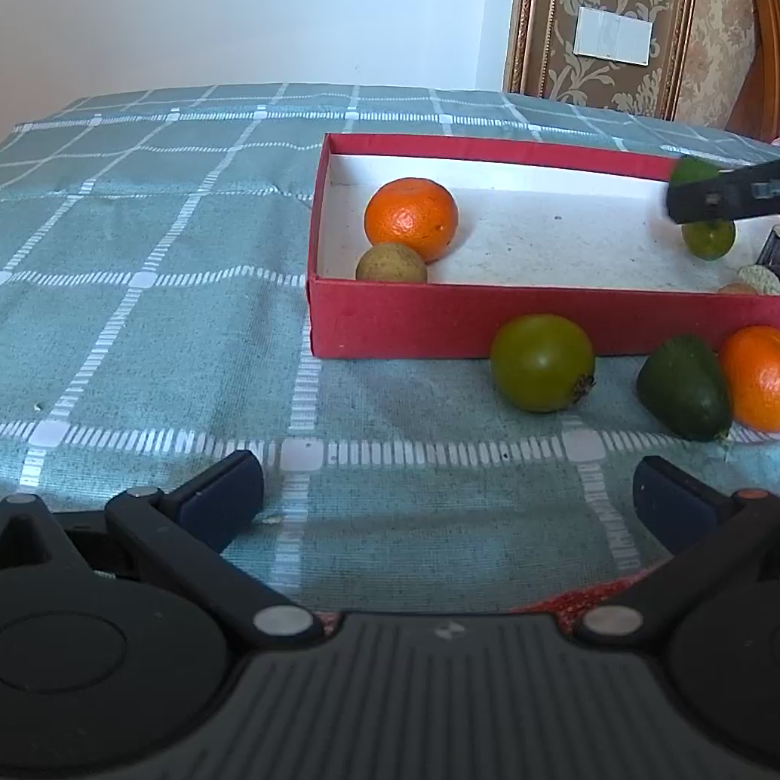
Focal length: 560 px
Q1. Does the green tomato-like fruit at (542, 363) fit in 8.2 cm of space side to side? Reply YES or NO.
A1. YES.

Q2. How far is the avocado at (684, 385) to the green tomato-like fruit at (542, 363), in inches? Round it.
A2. 2 in.

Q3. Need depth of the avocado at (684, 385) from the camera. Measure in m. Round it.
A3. 0.18 m.

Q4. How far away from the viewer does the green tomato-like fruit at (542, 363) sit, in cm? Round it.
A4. 18 cm.

